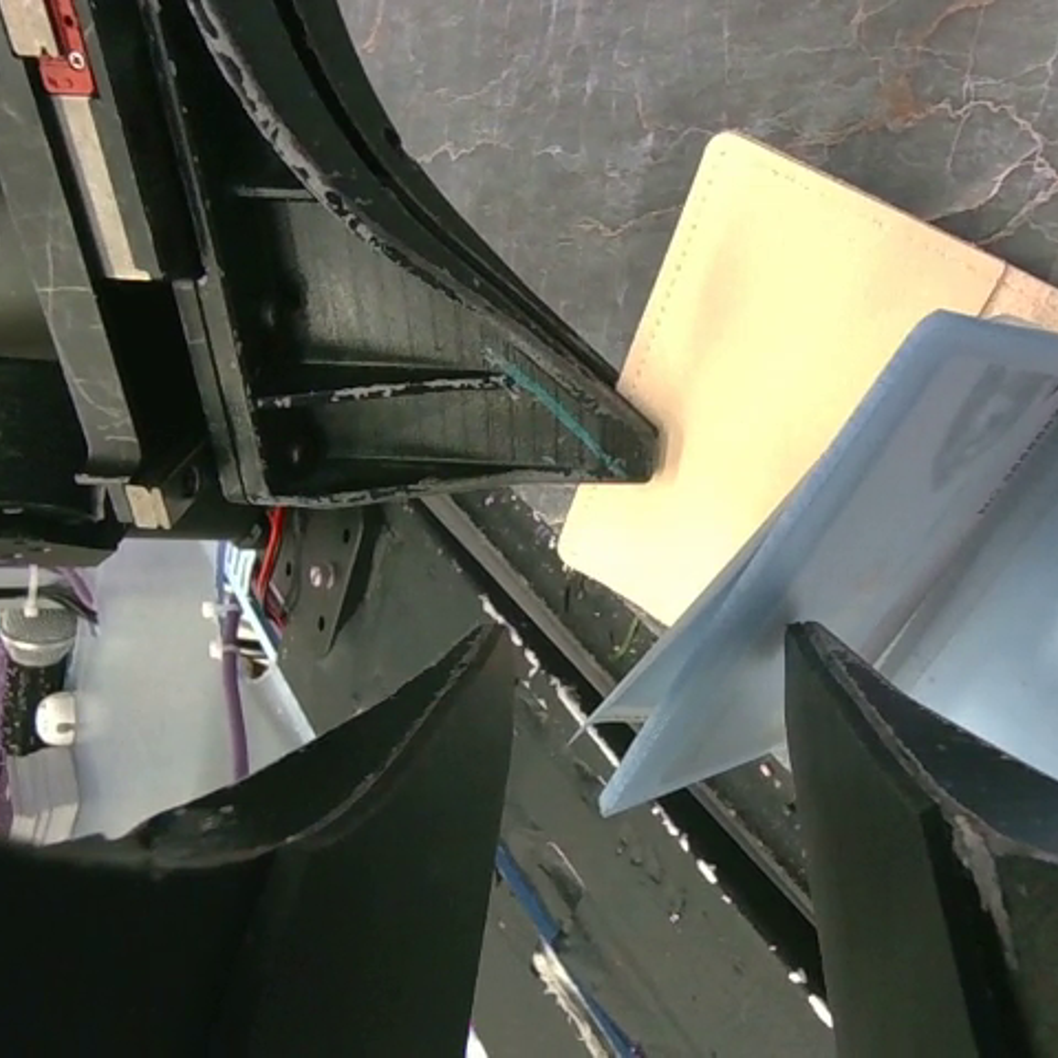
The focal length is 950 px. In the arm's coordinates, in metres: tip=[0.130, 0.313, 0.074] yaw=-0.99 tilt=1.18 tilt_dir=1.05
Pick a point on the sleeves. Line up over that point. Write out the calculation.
Sleeves: at (1050, 574)
Spot straight below the gripper: (886, 635)
Offset right in the image ≈ 0.034 m
Offset up in the image ≈ 0.011 m
Image right, in the arm's axes = (cos(yaw), sin(yaw)) = (cos(-0.99), sin(-0.99)) = (0.549, -0.836)
Image up, in the arm's axes = (-sin(yaw), cos(yaw)) = (0.836, 0.549)
Move = offset right · image right + offset up · image up = 0.034 · (0.549, -0.836) + 0.011 · (0.836, 0.549) = (0.028, -0.022) m
New position = tip + move = (0.130, 0.313) + (0.028, -0.022) = (0.158, 0.291) m
Length of the move = √(0.028² + (-0.022)²) = 0.036 m
Lined up to begin with (within 0.02 m)? 0.036 ≥ 0.02, so no
